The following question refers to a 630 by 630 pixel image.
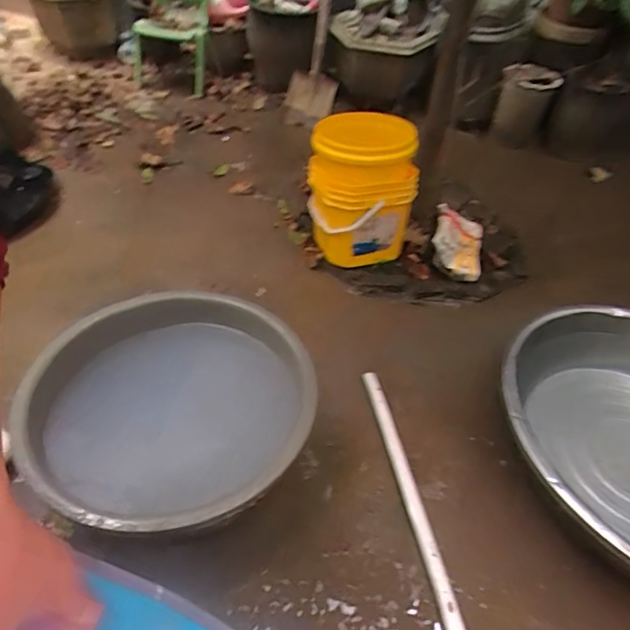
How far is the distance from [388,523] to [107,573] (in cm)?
65.3

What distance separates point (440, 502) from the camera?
3.260ft

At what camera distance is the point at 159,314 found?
1.026m

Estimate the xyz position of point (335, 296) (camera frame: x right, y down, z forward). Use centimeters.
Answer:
(5.7, -5.2, 134.7)

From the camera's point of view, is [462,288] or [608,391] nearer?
[608,391]

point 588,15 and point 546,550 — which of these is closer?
point 546,550

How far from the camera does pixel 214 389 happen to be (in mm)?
986

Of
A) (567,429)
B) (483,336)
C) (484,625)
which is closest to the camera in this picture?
(484,625)

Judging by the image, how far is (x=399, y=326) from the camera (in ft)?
4.225

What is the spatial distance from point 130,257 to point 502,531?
111.7 cm

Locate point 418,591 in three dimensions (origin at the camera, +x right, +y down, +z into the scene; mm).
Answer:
(173, 459, 809)

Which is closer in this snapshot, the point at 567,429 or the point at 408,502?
the point at 408,502

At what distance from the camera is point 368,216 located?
1.199 m

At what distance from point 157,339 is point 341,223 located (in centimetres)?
55.0

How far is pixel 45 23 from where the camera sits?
2119mm

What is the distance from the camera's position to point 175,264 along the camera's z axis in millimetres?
1349

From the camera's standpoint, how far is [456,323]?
1295 millimetres

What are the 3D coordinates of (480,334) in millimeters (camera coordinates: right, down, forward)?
(437, 51, 1273)

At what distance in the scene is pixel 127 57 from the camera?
216.3cm

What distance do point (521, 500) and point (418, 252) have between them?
2.250ft

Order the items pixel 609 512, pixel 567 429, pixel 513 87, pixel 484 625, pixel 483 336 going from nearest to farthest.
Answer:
pixel 484 625 < pixel 609 512 < pixel 567 429 < pixel 483 336 < pixel 513 87

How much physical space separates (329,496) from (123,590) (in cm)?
68.1

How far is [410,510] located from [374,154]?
77.0 centimetres
